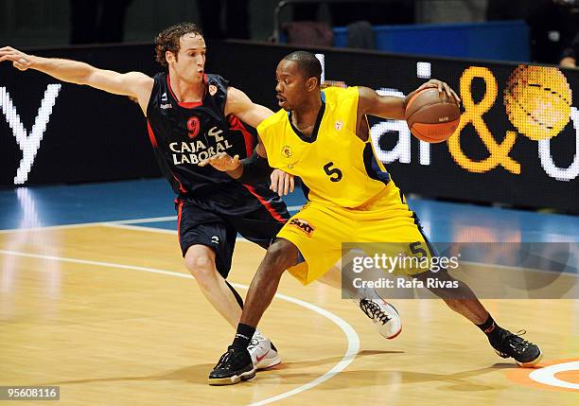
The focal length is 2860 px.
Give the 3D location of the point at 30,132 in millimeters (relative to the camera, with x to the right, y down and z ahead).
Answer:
(-2578, -697, 28469)

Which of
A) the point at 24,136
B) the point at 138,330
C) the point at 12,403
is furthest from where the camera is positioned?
the point at 24,136

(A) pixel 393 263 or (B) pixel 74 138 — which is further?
(B) pixel 74 138

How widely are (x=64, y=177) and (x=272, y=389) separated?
14399 millimetres

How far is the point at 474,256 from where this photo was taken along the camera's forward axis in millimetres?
22578

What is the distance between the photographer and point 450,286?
15625 millimetres

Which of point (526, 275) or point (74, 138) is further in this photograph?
point (74, 138)

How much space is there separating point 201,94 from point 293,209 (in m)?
9.92

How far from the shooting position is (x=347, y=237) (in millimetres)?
15586

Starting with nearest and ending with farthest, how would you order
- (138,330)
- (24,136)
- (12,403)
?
(12,403)
(138,330)
(24,136)

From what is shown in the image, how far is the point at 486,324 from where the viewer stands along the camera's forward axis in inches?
622

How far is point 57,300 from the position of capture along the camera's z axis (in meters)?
19.7

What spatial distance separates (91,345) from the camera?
1717cm

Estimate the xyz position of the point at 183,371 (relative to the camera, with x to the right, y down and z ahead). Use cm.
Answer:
(-59, 94, 1595)

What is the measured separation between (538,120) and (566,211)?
0.93 m

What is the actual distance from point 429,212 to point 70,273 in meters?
5.75

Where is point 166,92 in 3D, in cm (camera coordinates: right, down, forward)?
(-73, -66, 1697)

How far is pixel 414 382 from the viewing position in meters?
15.4

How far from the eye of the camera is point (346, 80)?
28.1 m

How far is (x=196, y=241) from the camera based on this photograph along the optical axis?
1630cm

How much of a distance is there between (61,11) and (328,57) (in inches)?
367

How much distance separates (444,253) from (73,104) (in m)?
7.05
